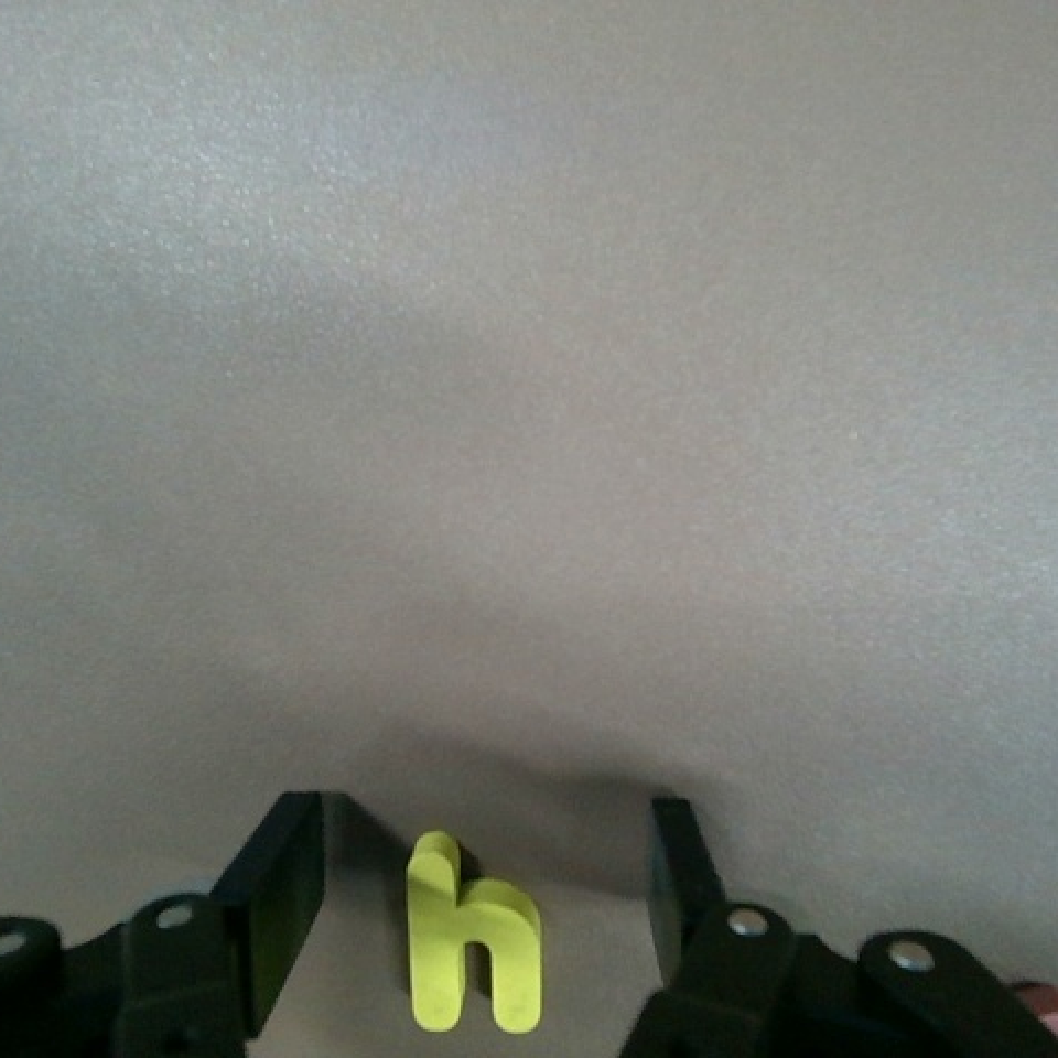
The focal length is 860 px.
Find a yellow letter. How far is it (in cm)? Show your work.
Location: (490, 913)
Edges: (408, 934), (538, 930)
Size in pixels = sqrt((538 - 408)^2 + (934 - 930)^2) = 130 px
Real size: about 2.3 cm
Depth = focal length * real size / size in pixels = 860 * 2.3 / 130 = 15.2 cm
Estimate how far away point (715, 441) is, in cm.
14.6
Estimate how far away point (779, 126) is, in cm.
14.0
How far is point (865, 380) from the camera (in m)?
0.143
